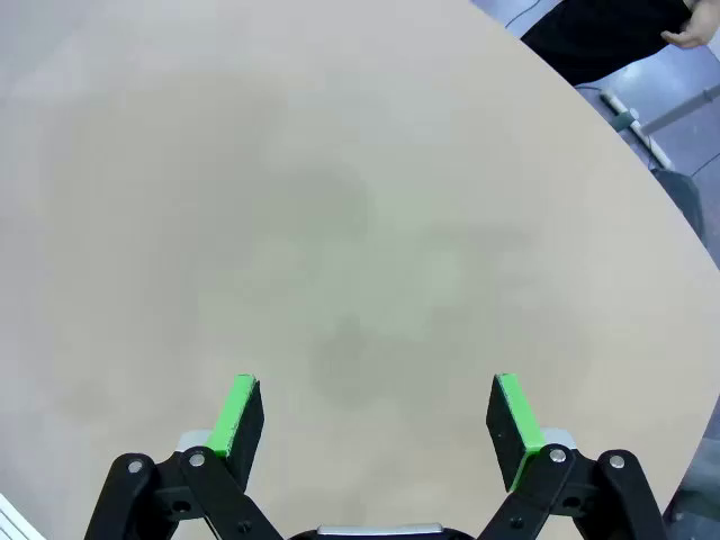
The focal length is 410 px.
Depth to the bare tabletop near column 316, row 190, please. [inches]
Looks like 10.6 inches.
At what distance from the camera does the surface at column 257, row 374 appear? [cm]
Somewhere near 24.9 centimeters.
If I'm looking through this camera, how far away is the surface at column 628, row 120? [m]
Depth: 1.327 meters.
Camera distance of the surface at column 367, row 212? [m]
It's roughly 0.274 meters from the lens.
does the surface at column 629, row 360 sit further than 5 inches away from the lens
yes
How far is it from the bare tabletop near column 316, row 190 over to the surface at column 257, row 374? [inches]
approx 5.0 inches
